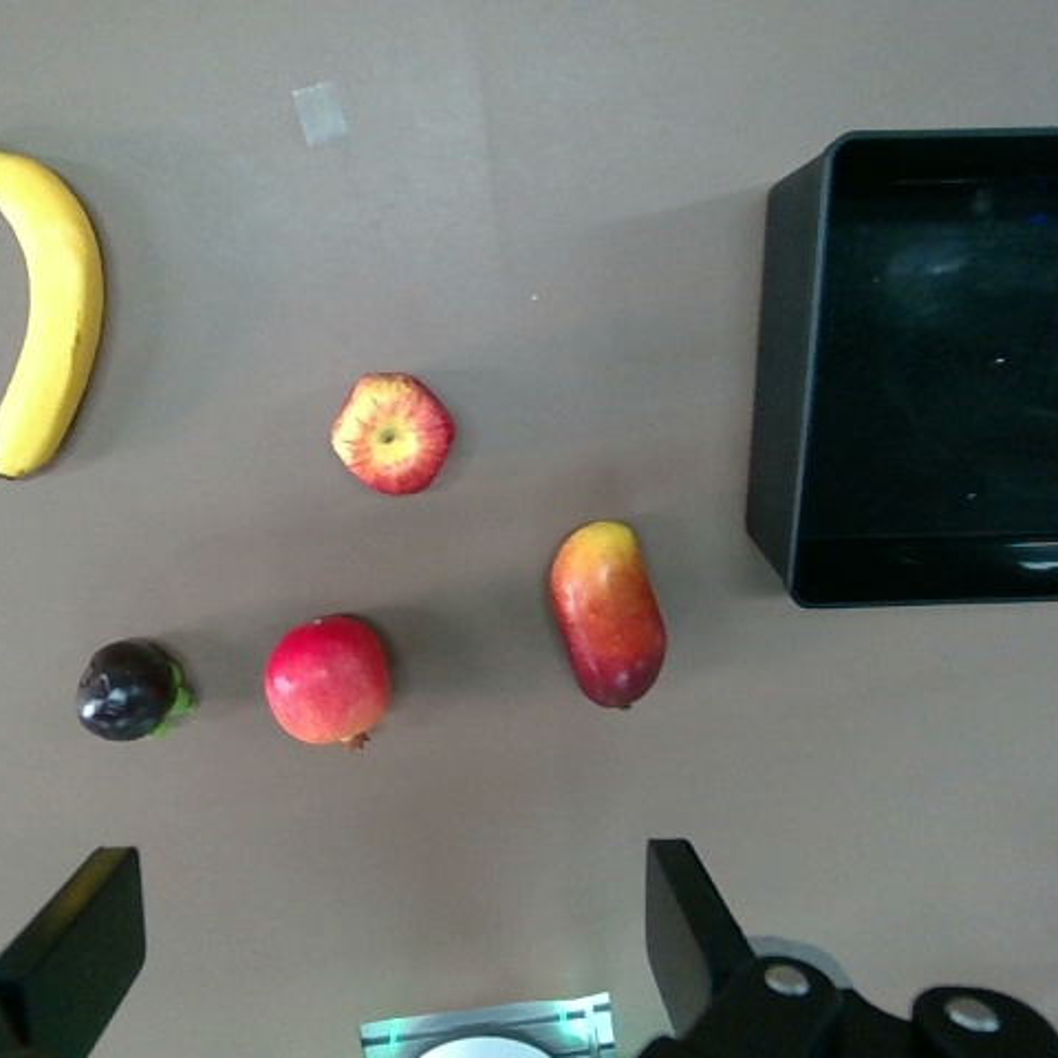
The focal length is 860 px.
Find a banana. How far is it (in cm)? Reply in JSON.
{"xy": [47, 305], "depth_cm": 48.2}
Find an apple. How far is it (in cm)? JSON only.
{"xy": [395, 433], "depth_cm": 47.5}
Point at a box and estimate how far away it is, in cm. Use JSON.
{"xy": [779, 355], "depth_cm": 48.1}
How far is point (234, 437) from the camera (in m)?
0.536
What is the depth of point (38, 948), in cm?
11.5
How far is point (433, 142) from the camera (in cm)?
49.0
